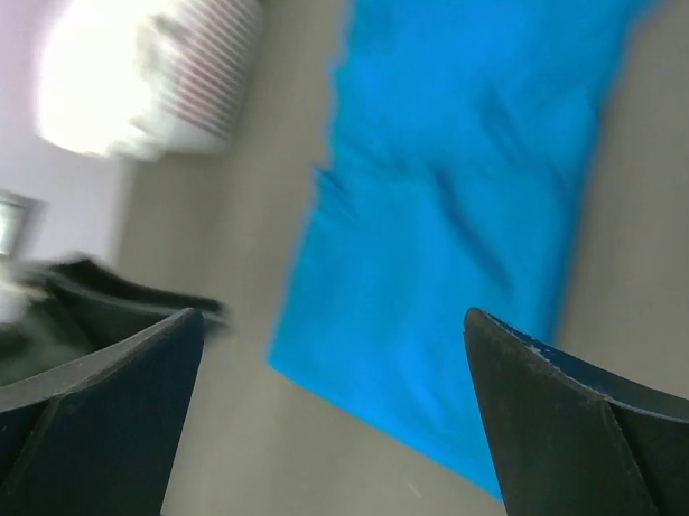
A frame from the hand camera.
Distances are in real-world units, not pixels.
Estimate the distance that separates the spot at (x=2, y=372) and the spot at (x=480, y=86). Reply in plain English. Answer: The distance from the spot at (x=2, y=372) to the spot at (x=480, y=86) is 15.6 in.
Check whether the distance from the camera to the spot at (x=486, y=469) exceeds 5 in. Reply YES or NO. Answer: YES
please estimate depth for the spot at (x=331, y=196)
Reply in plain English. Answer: As far as I can tell, the spot at (x=331, y=196) is 17.5 in from the camera.
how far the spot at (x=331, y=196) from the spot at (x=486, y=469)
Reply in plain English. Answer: Measured point to point, the spot at (x=331, y=196) and the spot at (x=486, y=469) are 10.9 in apart.
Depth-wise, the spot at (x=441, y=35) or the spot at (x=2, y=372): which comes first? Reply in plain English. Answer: Between the spot at (x=441, y=35) and the spot at (x=2, y=372), the one more in the foreground is the spot at (x=2, y=372).
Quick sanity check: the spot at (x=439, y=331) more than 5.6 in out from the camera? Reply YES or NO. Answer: YES
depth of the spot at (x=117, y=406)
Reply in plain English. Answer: The photo places the spot at (x=117, y=406) at a depth of 3.6 in.
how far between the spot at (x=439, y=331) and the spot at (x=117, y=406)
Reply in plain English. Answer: In the real scene, the spot at (x=439, y=331) and the spot at (x=117, y=406) are separated by 10.7 in, point to point.
